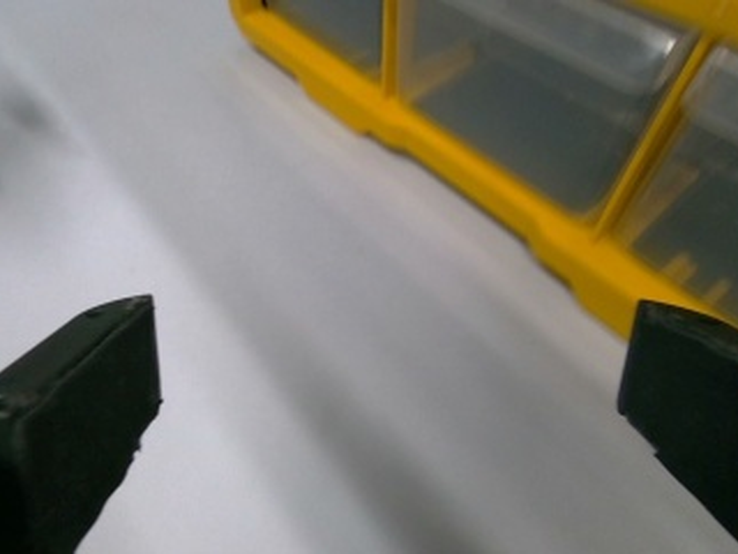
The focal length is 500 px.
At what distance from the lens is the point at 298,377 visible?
195mm

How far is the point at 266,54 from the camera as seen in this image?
1.066 feet

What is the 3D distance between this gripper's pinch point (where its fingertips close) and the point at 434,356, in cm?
9.4

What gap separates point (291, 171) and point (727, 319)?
19.5 centimetres

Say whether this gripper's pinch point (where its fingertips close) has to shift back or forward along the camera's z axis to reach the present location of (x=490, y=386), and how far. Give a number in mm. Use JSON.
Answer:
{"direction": "forward", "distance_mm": 80}

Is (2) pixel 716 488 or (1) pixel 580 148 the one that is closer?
(2) pixel 716 488

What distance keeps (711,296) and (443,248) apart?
3.96 inches

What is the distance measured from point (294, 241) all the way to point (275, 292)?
2.9 cm

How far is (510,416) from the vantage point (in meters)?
0.186

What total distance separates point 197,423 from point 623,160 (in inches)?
6.87

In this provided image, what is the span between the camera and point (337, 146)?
0.272 meters

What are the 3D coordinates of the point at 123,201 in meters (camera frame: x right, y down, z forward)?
(-0.126, -0.039, 0.250)

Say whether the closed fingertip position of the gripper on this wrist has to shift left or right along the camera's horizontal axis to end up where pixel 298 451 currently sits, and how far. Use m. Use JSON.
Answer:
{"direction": "left", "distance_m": 0.027}

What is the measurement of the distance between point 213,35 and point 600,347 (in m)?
0.310

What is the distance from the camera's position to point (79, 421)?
2.48 inches

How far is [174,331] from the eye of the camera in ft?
0.679

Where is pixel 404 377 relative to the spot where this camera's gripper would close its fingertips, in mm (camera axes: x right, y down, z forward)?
(12, 32, 82)

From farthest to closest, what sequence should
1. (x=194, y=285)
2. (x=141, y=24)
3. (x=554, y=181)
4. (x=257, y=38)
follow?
(x=141, y=24) > (x=257, y=38) > (x=194, y=285) > (x=554, y=181)

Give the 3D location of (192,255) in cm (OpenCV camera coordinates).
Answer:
(-8.3, -1.0, 23.0)

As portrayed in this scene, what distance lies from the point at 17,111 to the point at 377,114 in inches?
8.94

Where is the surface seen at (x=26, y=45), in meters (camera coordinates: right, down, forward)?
(-0.242, -0.164, 0.337)

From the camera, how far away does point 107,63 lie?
0.323 meters

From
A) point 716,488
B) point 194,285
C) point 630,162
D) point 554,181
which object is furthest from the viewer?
point 194,285

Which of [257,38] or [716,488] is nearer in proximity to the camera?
[716,488]

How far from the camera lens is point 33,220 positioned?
0.799ft

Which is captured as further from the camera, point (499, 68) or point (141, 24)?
point (141, 24)

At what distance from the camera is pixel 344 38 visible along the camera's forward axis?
0.827 ft
